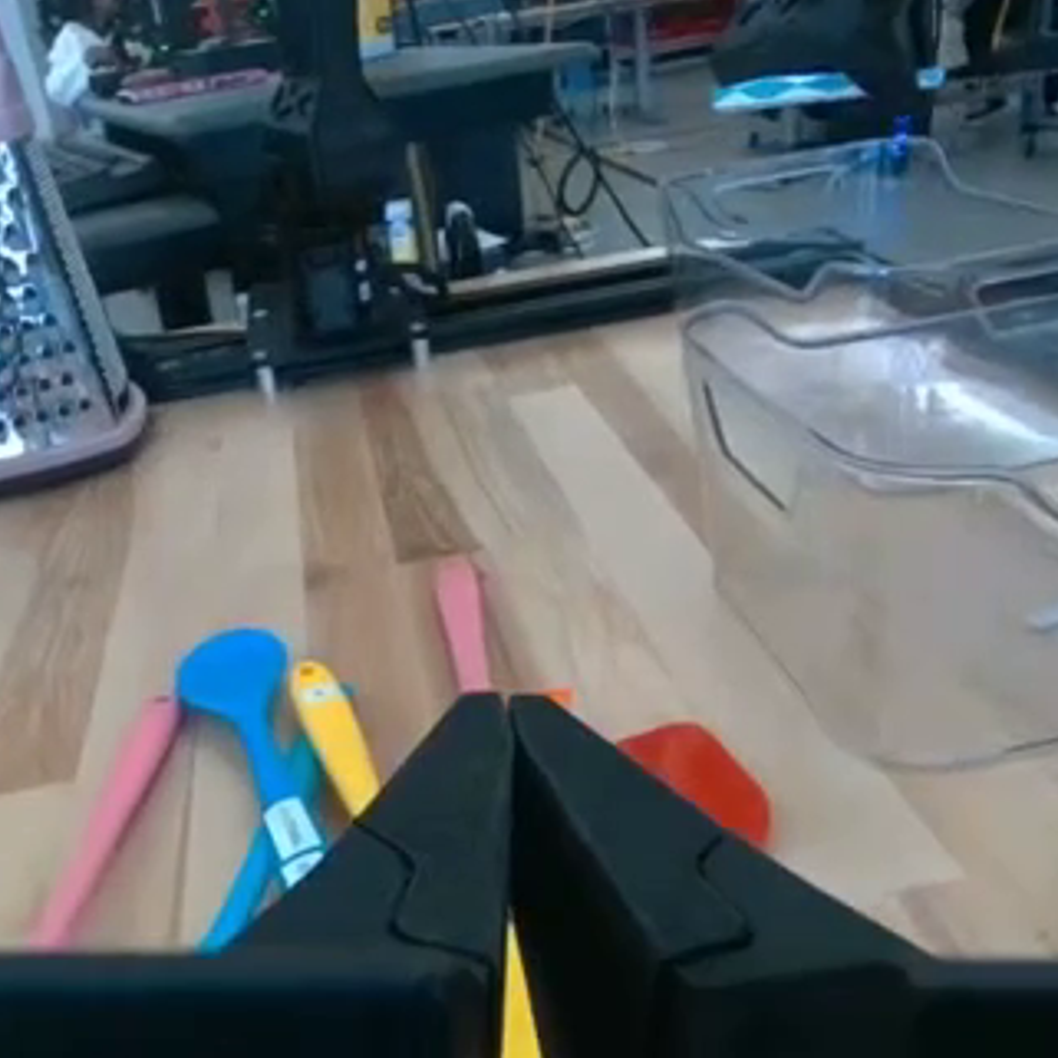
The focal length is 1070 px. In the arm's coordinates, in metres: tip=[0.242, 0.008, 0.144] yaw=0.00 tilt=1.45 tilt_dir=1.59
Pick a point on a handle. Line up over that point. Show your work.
Handle: pixel (146, 746)
Spot straight below the gripper: below the image
Gap right in the image ≈ -0.130 m
Gap up in the image ≈ 0.221 m
Image right, in the arm's axes = (cos(yaw), sin(yaw)) = (cos(0.00), sin(0.00)) = (1.000, 0.000)
Image up, in the arm's axes = (-sin(yaw), cos(yaw)) = (0.000, 1.000)
Move = gap right * image right + gap up * image up = -0.130 * (1.000, 0.000) + 0.221 * (0.000, 1.000) = (-0.130, 0.221) m
New position = tip + move = (0.242, 0.008) + (-0.130, 0.221) = (0.112, 0.229) m
Length of the move = sqrt((-0.130)^2 + 0.221^2) = 0.256 m
Lined up to begin with (within 0.02 m)? 0.256 >= 0.02, so no
